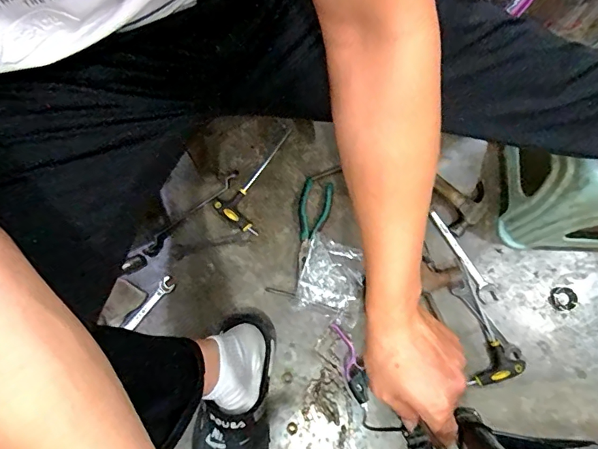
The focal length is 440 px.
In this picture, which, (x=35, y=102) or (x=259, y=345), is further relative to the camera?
(x=259, y=345)

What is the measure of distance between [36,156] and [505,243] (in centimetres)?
72.0

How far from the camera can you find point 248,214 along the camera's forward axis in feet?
2.615

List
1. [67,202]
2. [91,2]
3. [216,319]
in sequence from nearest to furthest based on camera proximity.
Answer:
1. [91,2]
2. [67,202]
3. [216,319]

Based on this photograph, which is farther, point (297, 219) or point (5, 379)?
point (297, 219)

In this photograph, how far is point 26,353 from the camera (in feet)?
0.915

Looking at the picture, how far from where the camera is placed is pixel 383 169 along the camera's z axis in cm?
33.7

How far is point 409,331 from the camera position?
0.382 m

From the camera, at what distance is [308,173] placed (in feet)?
2.661

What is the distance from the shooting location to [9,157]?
34.0 centimetres

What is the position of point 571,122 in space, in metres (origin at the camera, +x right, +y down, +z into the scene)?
(0.329, -0.124, 0.519)

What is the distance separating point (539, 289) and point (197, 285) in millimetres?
604

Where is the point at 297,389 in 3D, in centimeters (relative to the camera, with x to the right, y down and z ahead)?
(-0.1, 27.7, 73.9)

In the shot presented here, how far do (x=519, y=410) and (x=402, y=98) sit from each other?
0.631 meters

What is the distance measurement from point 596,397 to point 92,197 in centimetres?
82.0

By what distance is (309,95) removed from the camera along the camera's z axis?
485 mm

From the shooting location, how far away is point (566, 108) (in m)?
0.515

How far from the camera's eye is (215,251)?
31.06 inches

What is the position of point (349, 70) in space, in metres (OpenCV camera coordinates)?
(0.038, -0.114, 0.322)

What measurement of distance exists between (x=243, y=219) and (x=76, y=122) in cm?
42.9

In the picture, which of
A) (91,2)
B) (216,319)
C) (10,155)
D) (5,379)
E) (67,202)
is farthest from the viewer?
(216,319)

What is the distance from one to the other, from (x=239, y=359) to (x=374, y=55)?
475mm

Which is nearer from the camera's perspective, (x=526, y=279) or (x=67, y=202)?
(x=67, y=202)
